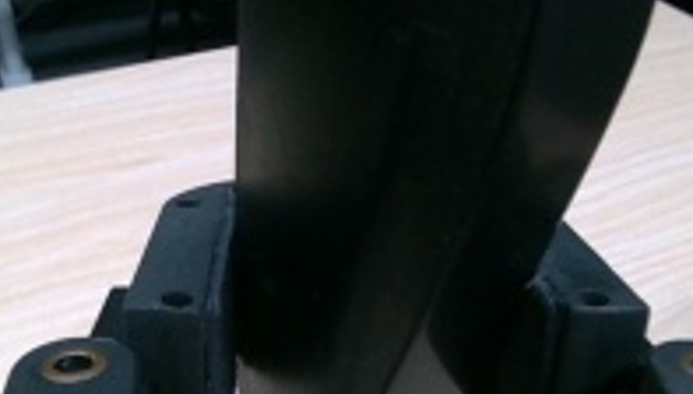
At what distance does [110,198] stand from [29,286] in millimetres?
74

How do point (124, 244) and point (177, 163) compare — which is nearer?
point (124, 244)

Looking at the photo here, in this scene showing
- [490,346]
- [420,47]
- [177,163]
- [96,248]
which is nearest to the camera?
[420,47]

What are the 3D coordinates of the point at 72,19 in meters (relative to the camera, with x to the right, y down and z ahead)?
(-0.718, -0.462, 1.984)

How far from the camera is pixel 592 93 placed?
0.228ft

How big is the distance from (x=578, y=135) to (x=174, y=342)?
4.4cm

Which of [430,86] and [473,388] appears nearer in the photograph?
[430,86]

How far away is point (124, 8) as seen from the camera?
2.07 m

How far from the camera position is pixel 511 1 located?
0.06 meters

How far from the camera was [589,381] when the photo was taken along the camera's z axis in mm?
80

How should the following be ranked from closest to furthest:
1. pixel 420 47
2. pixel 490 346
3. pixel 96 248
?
1. pixel 420 47
2. pixel 490 346
3. pixel 96 248

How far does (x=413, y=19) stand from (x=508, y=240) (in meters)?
0.03

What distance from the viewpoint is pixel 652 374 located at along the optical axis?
7.5 centimetres

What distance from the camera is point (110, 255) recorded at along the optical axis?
369mm

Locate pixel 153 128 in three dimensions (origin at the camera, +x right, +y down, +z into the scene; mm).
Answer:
(-118, -41, 461)

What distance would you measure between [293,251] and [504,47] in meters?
0.03

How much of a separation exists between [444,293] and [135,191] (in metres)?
0.36

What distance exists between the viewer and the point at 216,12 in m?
1.23

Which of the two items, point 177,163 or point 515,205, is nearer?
point 515,205

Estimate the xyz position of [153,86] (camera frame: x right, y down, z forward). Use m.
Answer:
(-0.128, -0.072, 0.501)

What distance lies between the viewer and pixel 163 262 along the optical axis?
0.284ft

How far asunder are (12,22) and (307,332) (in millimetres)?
1740

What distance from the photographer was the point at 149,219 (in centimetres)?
39.2
